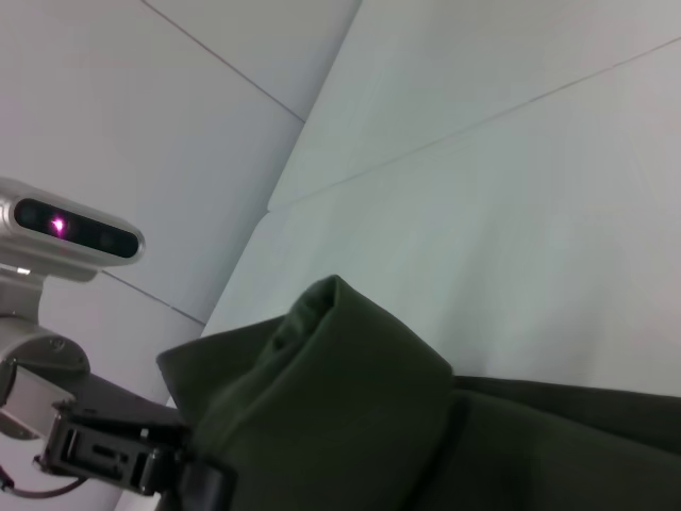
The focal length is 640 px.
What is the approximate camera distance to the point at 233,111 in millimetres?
1104

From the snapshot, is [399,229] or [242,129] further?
[242,129]

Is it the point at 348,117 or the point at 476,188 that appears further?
the point at 348,117

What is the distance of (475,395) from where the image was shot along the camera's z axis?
16.28 inches

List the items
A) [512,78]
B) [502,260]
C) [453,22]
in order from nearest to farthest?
1. [502,260]
2. [512,78]
3. [453,22]

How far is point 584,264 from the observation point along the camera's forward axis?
422 millimetres

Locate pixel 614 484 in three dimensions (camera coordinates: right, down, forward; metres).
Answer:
(0.125, 0.106, 0.303)

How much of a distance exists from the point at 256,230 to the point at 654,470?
81.9cm

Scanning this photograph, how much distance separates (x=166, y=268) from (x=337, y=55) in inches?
19.83

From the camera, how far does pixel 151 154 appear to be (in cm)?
102.7

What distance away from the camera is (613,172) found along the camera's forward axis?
44.5 cm

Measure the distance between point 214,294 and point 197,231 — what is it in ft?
0.352

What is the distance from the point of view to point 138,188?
3.326ft

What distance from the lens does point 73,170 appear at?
0.964 meters

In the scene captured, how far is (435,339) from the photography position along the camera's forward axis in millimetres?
505

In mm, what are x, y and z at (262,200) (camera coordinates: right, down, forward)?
(-148, -100, 1122)

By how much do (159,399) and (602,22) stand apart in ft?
2.637

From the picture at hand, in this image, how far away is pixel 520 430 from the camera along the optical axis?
0.360 m

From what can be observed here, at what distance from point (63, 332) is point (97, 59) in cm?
41.4

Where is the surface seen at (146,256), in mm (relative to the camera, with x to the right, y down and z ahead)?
(-314, -3, 1014)

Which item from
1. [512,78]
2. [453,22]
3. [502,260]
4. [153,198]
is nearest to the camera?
[502,260]

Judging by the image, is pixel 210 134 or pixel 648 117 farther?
pixel 210 134

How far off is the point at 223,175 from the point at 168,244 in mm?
152
